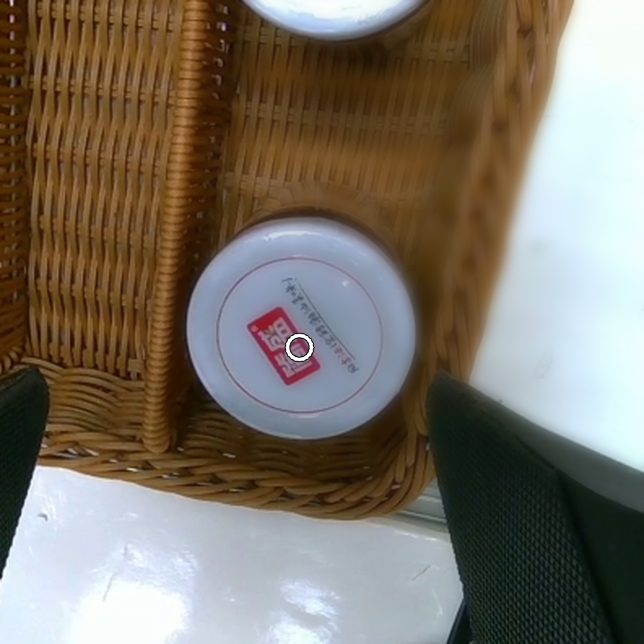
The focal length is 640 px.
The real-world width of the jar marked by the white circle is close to 6 cm.
